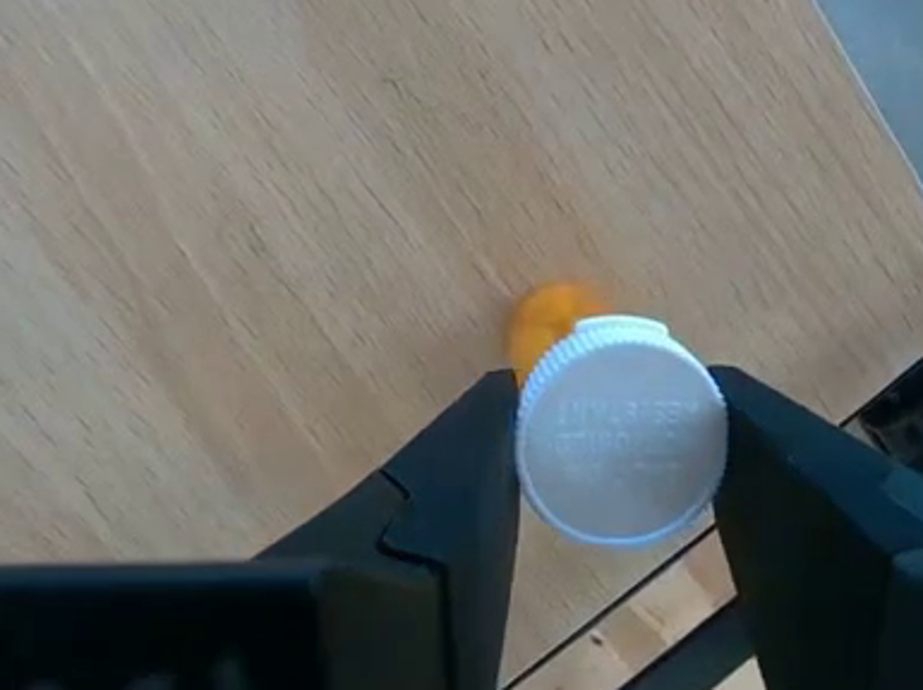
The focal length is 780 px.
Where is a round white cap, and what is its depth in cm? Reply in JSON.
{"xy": [619, 413], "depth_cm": 9.1}
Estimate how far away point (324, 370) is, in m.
0.143
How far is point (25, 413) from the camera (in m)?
0.135
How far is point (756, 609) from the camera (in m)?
0.086
